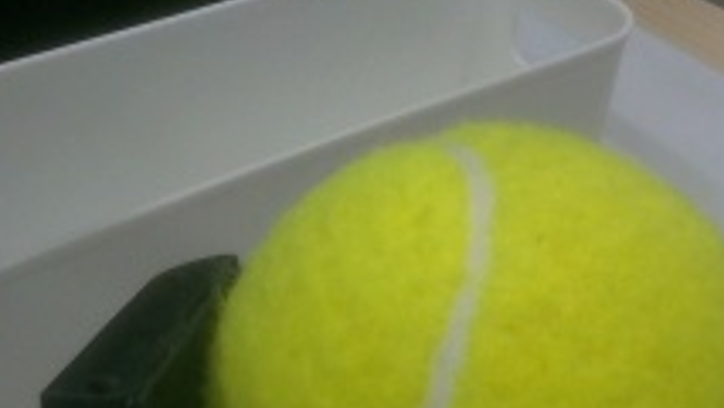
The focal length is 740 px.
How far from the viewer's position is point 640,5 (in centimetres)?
49.8

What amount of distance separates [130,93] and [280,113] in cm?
5.6

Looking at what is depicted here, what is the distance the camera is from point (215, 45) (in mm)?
265

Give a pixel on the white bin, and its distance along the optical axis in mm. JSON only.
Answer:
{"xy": [205, 134], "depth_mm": 277}

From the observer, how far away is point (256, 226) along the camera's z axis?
0.20 metres

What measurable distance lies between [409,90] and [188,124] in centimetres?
9.4

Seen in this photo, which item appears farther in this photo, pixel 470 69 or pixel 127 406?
pixel 470 69

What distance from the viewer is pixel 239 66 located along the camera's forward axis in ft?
0.89

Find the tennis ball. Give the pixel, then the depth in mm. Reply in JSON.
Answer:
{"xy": [494, 406], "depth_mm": 53}

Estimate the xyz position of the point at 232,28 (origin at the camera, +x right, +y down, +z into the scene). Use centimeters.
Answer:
(-4.4, -6.1, 26.6)

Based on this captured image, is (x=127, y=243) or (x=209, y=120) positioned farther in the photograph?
(x=209, y=120)

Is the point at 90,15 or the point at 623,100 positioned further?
the point at 90,15

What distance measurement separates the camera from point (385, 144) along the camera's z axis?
209mm

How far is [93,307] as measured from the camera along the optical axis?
0.19m

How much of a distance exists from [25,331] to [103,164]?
0.09m

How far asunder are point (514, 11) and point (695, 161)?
116 mm

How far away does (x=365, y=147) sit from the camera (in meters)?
0.21

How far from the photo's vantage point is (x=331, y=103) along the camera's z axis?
298mm

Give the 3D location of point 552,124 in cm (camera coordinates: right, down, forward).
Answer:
(6.3, -2.6, 24.0)
